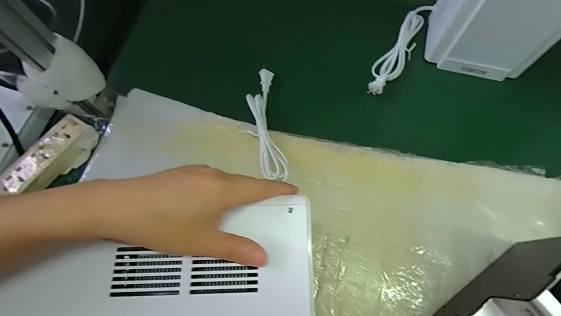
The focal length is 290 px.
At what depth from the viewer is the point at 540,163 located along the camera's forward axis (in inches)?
27.39

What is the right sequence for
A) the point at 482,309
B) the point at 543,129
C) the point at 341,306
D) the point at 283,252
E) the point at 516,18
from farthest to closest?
the point at 543,129 → the point at 516,18 → the point at 341,306 → the point at 482,309 → the point at 283,252

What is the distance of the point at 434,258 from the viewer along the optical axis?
0.433 m

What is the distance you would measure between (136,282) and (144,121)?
1.127ft

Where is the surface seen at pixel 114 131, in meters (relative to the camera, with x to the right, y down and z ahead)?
(-0.288, -0.045, 0.535)

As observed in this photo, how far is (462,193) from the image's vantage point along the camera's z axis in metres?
0.466

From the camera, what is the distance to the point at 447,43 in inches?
21.51

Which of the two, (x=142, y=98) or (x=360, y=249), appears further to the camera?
(x=142, y=98)

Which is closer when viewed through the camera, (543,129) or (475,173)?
(475,173)

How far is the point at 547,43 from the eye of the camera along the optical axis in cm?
47.5

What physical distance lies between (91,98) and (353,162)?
1.466 feet

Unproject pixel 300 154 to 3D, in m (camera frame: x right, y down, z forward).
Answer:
(0.036, -0.006, 0.495)

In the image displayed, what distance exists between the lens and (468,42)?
1.715 feet

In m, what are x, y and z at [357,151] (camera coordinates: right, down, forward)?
(0.137, -0.011, 0.506)

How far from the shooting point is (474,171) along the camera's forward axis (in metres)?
0.478

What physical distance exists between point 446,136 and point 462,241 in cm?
40.6

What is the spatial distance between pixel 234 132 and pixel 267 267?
32.6 centimetres

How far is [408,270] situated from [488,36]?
1.411 feet

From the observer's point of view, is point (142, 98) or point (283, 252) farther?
point (142, 98)

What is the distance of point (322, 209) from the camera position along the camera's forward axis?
0.468 meters

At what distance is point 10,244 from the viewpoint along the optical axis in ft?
0.743

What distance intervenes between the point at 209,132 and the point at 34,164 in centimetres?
28.5

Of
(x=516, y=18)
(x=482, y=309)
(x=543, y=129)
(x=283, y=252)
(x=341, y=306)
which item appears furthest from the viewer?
(x=543, y=129)
